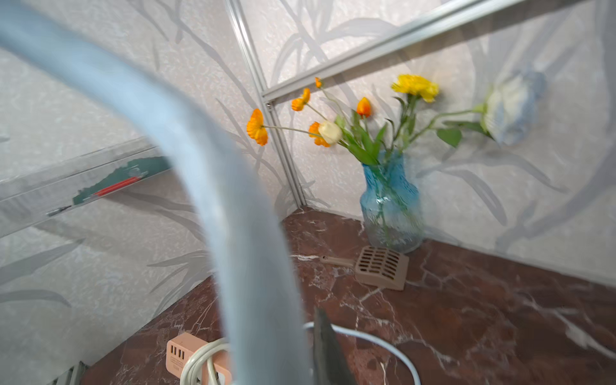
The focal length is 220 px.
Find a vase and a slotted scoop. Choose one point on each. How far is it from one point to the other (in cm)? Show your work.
Vase: pixel (390, 197), depth ~ 44.9 cm
Slotted scoop: pixel (379, 266), depth ~ 43.8 cm
Gap across the image ~ 13.4 cm
Depth gap = 44.9 - 43.8 = 1.1 cm
Total distance = sqrt(gap across the image**2 + depth gap**2) = sqrt(13.4**2 + 1.1**2) = 13.4 cm
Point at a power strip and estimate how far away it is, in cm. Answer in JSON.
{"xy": [183, 346], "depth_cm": 36.6}
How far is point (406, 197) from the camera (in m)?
0.446
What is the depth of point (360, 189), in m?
0.628
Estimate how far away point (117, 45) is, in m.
0.503
